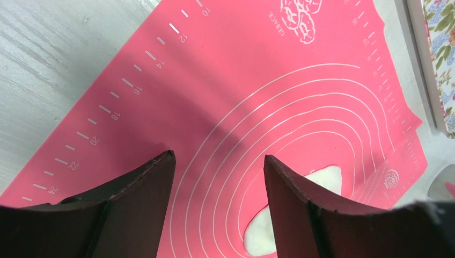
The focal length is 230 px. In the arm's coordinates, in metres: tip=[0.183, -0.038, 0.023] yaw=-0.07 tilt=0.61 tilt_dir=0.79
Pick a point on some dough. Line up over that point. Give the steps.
Dough: pixel (259, 238)
Spot straight below the gripper: (208, 145)
Error right in the image ≈ 0.051 m
Error up in the image ≈ -0.116 m
Image right, in the arm's axes = (cos(yaw), sin(yaw)) = (cos(-0.07), sin(-0.07)) = (0.998, -0.070)
Image up, in the arm's axes = (-sin(yaw), cos(yaw)) = (0.070, 0.998)
Move = error right · image right + error up · image up = 0.051 · (0.998, -0.070) + (-0.116) · (0.070, 0.998) = (0.043, -0.119) m
New position = tip + move = (0.183, -0.038) + (0.043, -0.119) = (0.226, -0.157) m
Length of the move = √(0.043² + (-0.119)²) = 0.127 m
Lined up to begin with (within 0.02 m)? 0.127 ≥ 0.02, so no
